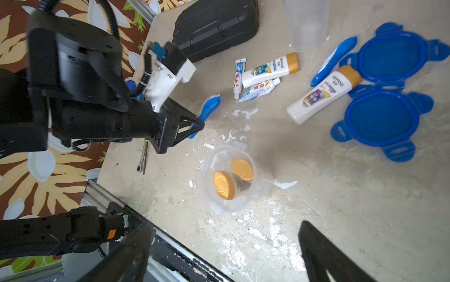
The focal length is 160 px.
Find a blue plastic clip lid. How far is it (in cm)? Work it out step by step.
Location: (380, 121)
Edge pixels: (372, 145), (391, 90)
Size in the image = √((391 - 372)² + (145 - 90)²) = 58 px
Actual size ≈ 8.5 cm
Depth = focal length × actual size / size in the image = 160 × 8.5 / 58 = 23.4 cm
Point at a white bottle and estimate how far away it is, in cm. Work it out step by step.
Location: (343, 79)
Edge pixels: (317, 85), (330, 102)
Size in the image = √((330 - 317)² + (102 - 85)²) = 21 px
Actual size ≈ 3.6 cm
Depth = focal length × actual size / size in the image = 160 × 3.6 / 21 = 27.4 cm
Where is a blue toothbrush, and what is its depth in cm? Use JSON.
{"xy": [347, 45], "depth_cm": 28.7}
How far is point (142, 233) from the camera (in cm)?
8.6
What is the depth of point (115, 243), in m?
0.46
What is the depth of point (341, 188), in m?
0.26
